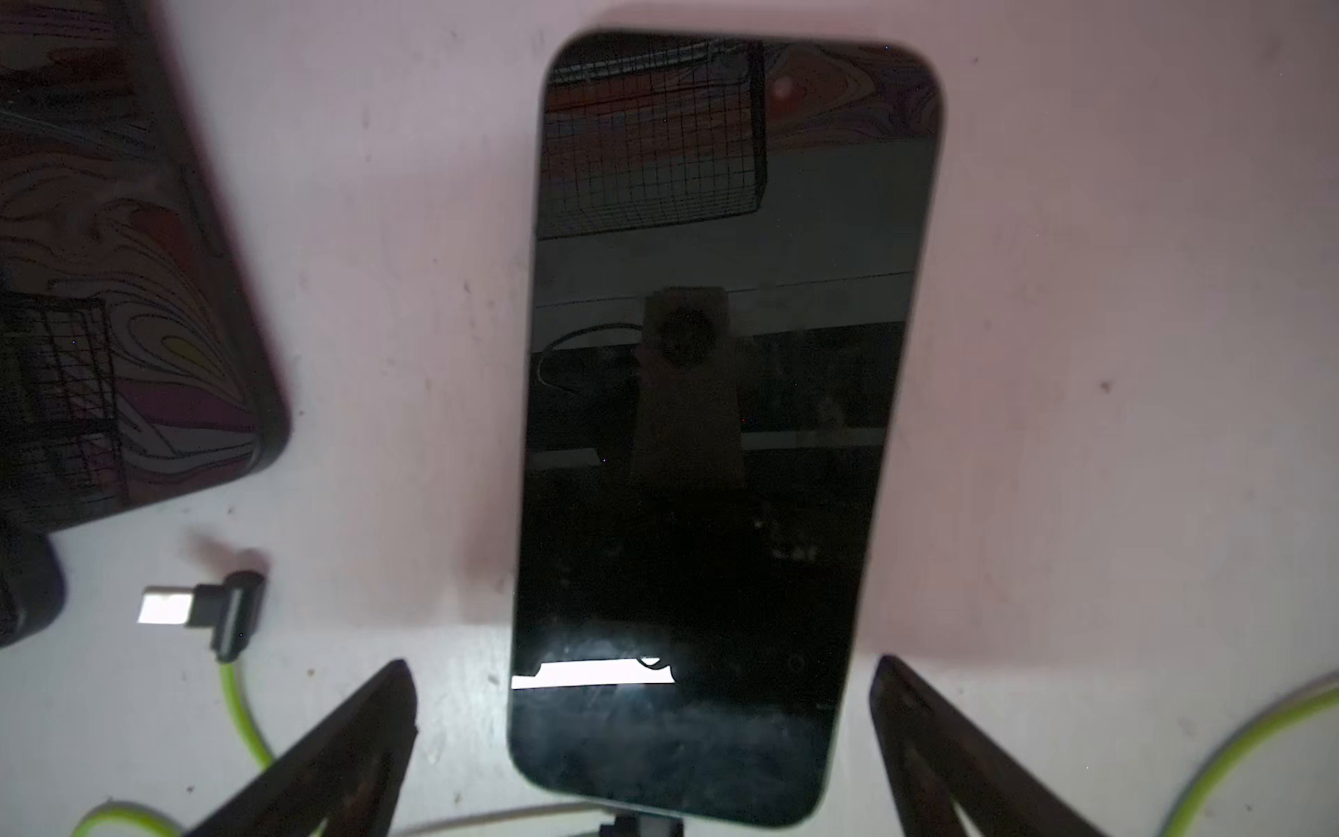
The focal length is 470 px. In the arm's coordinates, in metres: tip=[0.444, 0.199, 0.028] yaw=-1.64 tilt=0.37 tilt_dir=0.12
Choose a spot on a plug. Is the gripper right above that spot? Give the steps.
Plug: pixel (206, 605)
Spot straight below the gripper: (653, 648)
Error right in the picture ≈ -0.102 m
Error up in the picture ≈ 0.009 m
Picture right, in the arm's axes = (cos(yaw), sin(yaw)) = (cos(-1.64), sin(-1.64)) = (-0.069, -0.998)
Picture up, in the arm's axes = (-sin(yaw), cos(yaw)) = (0.998, -0.069)
Move = error right × picture right + error up × picture up = -0.102 × (-0.069, -0.998) + 0.009 × (0.998, -0.069) = (0.016, 0.101) m
Target = tip + move = (0.444, 0.199) + (0.016, 0.101) = (0.460, 0.300) m
Length of the move = √(0.016² + 0.101²) = 0.102 m
Lined up (within 0.02 m)? 0.102 ≥ 0.02, so no
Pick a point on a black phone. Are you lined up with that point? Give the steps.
Black phone: pixel (736, 161)
Spot straight below the gripper: (653, 648)
Error right in the picture ≈ 0.016 m
Error up in the picture ≈ 0.097 m
Picture right, in the arm's axes = (cos(yaw), sin(yaw)) = (cos(-1.64), sin(-1.64)) = (-0.069, -0.998)
Picture up, in the arm's axes = (-sin(yaw), cos(yaw)) = (0.998, -0.069)
Move = error right × picture right + error up × picture up = 0.016 × (-0.069, -0.998) + 0.097 × (0.998, -0.069) = (0.096, -0.023) m
Target = tip + move = (0.444, 0.199) + (0.096, -0.023) = (0.540, 0.176) m
Length of the move = √(0.096² + (-0.023)²) = 0.099 m
Lined up (within 0.02 m)? 0.099 ≥ 0.02, so no
